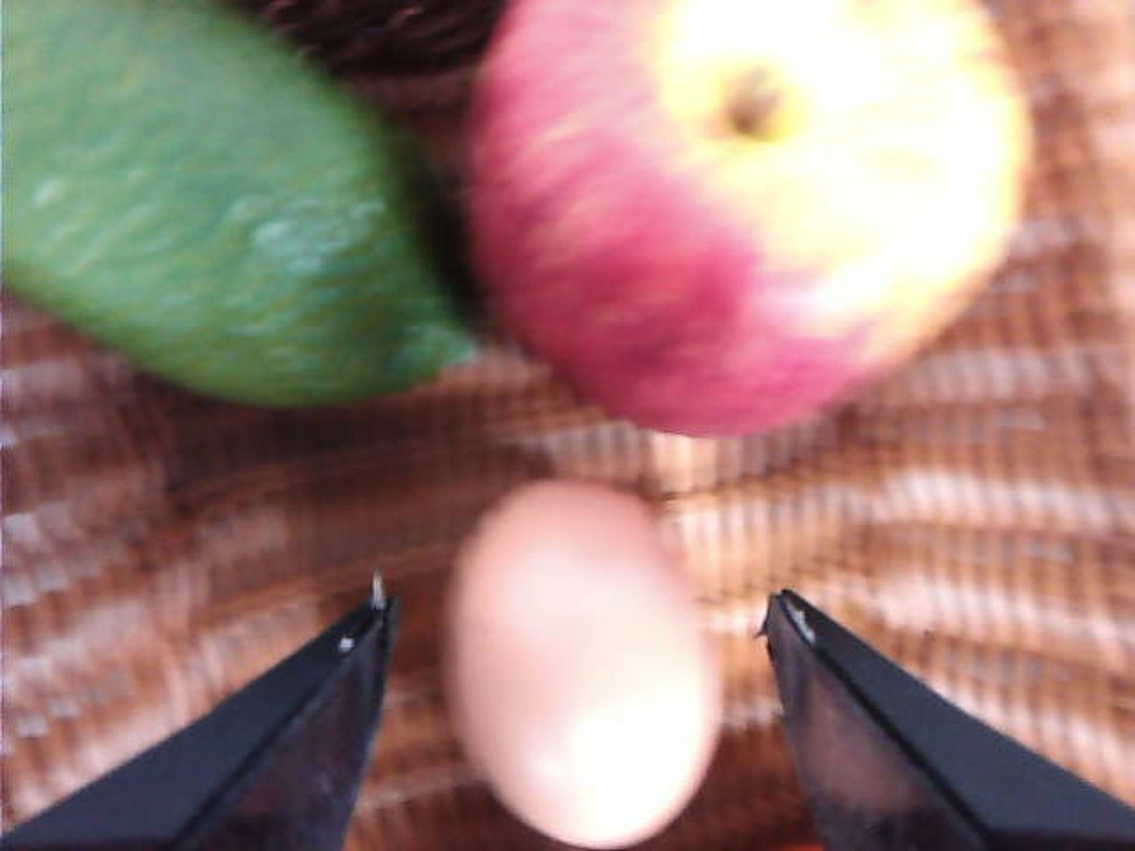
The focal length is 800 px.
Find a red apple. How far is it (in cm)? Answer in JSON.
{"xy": [738, 199], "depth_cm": 8.7}
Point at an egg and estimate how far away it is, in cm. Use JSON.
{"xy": [580, 672], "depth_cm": 12.2}
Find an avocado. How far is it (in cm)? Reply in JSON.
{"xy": [215, 213], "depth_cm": 10.0}
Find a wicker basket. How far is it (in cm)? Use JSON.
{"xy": [187, 532], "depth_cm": 15.1}
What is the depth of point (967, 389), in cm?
13.7
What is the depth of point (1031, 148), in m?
0.12
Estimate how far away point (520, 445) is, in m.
0.16
